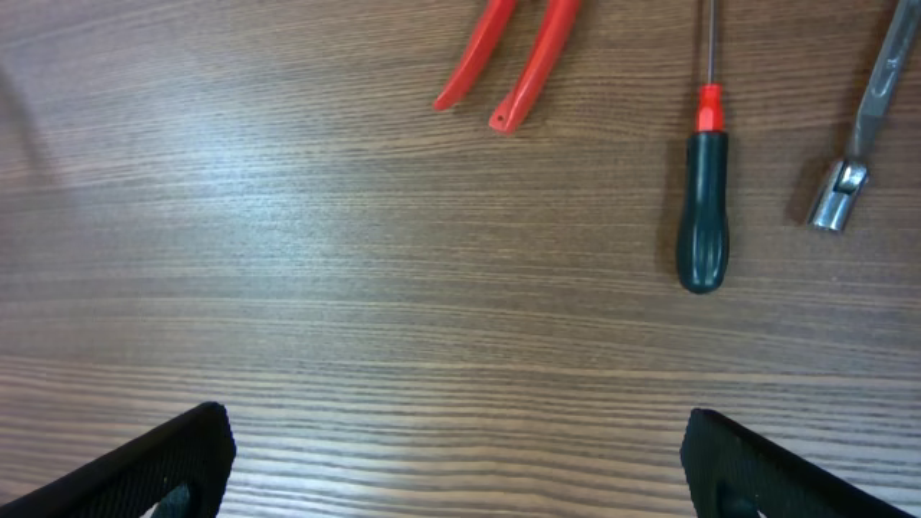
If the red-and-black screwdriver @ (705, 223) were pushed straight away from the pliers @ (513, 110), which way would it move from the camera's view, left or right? Right.
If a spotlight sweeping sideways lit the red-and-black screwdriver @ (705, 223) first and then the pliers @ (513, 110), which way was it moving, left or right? Left.
